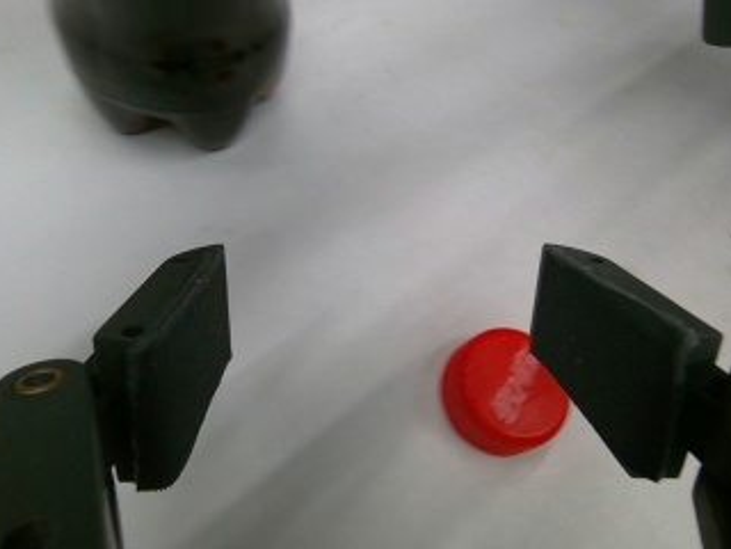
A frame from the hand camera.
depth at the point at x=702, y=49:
22.1 cm.
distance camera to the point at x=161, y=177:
13.7 cm.
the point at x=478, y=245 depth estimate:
14.8 cm.
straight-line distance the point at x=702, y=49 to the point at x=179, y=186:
23.0 cm.
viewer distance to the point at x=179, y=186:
13.7 cm.
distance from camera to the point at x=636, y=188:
17.3 cm.
